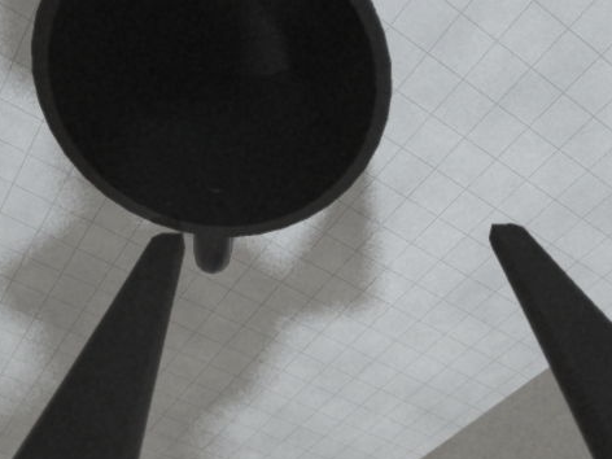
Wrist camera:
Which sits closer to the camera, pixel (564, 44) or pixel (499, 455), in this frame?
Pixel (564, 44).
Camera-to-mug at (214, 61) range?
0.195 m.
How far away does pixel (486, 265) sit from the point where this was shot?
0.258 m.
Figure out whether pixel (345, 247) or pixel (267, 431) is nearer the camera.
Pixel (345, 247).
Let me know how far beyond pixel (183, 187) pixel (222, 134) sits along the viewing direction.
0.026 m.
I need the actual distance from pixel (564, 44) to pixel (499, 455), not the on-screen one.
1.940 m.
